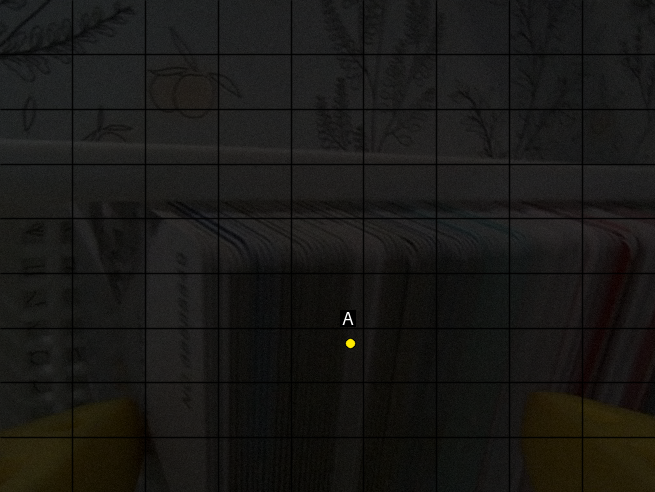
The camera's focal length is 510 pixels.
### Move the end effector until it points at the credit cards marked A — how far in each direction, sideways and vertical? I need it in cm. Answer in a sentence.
The move is 0.2 cm to the right and 2.4 cm up.

